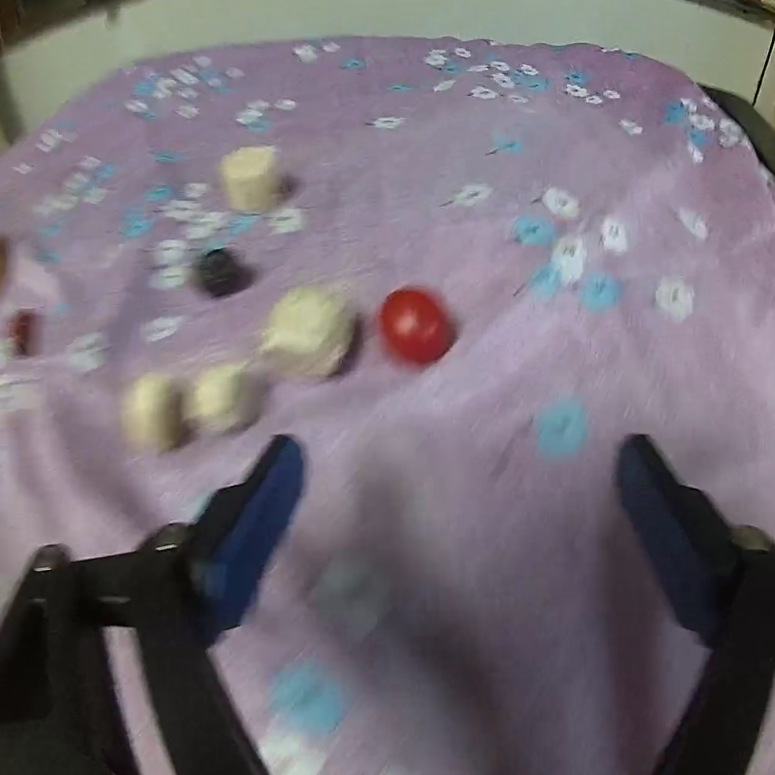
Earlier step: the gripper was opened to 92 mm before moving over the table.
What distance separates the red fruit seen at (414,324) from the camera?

17.2 cm

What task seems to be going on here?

Picking up small items from a table

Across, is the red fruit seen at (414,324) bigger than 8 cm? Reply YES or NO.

NO

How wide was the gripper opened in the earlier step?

92 mm

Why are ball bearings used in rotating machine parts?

They reduce friction so the parts can turn smoothly.

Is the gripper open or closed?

Open

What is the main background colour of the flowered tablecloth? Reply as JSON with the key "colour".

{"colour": "light purple"}

